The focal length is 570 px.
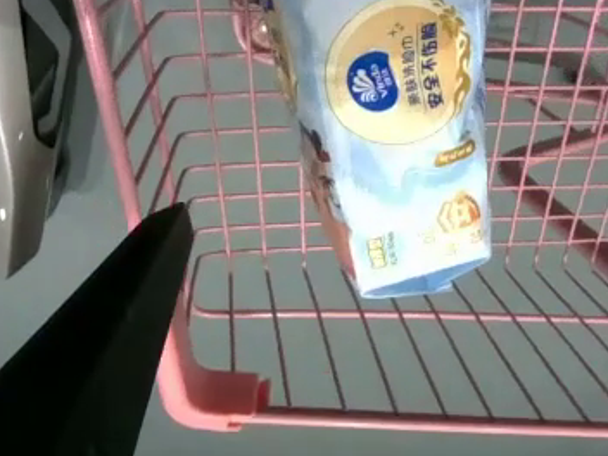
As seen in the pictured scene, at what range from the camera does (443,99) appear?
0.22 m

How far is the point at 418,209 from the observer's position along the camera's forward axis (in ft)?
0.80

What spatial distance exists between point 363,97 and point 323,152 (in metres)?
0.03

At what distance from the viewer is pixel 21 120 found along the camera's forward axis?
2.475 feet

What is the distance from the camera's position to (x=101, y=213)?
3.246 ft

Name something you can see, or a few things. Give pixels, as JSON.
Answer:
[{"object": "pink wire cart", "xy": [211, 391]}]

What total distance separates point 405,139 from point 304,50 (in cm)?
5.1

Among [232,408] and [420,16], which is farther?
[232,408]

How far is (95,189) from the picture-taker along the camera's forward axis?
96.2cm

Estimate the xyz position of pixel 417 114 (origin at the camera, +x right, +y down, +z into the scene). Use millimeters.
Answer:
(43, -43, 217)

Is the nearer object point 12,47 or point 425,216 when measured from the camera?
point 425,216

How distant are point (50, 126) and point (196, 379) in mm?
625

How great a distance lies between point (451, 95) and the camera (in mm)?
216

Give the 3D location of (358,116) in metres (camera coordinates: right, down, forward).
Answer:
(0.020, -0.042, 0.215)

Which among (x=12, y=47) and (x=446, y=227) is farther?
(x=12, y=47)

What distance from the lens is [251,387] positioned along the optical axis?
0.989ft

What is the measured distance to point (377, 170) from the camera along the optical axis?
22.8 centimetres
